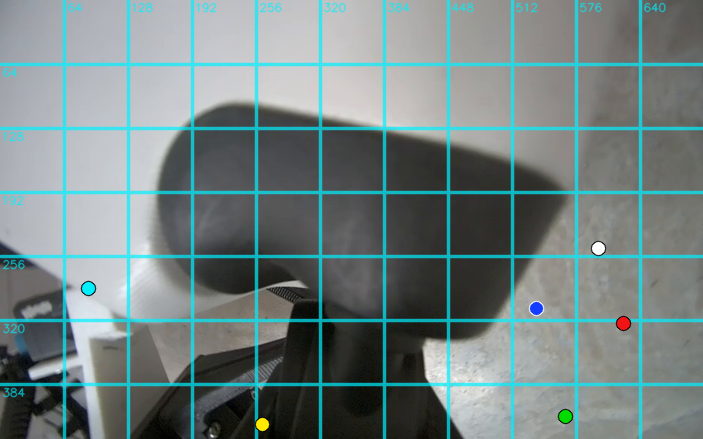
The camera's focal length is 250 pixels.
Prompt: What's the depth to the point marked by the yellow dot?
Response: 63 millimetres

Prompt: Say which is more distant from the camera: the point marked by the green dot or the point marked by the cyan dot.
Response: The point marked by the green dot

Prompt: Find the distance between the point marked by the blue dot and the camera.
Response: 195 millimetres

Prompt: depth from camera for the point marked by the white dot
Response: 180 millimetres

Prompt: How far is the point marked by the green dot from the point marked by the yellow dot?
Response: 248 millimetres

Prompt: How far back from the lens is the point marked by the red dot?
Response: 176 millimetres

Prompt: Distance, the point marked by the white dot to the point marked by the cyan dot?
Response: 277 millimetres

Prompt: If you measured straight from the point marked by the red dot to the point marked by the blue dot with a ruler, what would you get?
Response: 51 millimetres

